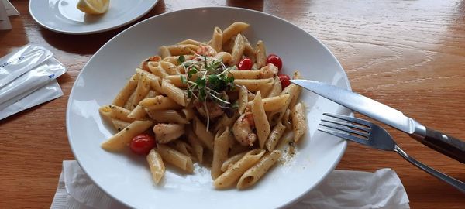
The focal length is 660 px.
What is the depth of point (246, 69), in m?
0.693
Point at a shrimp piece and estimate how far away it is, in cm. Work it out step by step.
Position in the image: (245, 129)
Opposite edges: (244, 114), (245, 145)
Size in pixels = sqrt((245 - 244)**2 + (145 - 114)**2) = 31 px
Physical size ~ 2.9 cm
Depth = focal length * physical size / size in pixels = 660 * 2.9 / 31 = 61.7 cm
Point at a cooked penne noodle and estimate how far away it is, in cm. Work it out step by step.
Position in the image: (260, 120)
Opposite edges: (256, 93), (263, 146)
Size in pixels = sqrt((263 - 256)**2 + (146 - 93)**2) = 53 px
Physical size ~ 5.1 cm
Depth = focal length * physical size / size in pixels = 660 * 5.1 / 53 = 63.5 cm
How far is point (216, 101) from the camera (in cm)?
63.2
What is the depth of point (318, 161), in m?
0.593
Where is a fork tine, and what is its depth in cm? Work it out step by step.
Position in the image: (346, 136)
Opposite edges: (318, 128), (367, 142)
Size in pixels = sqrt((367 - 318)**2 + (142 - 128)**2) = 51 px
Physical size ~ 4.6 cm
Depth = focal length * physical size / size in pixels = 660 * 4.6 / 51 = 59.5 cm
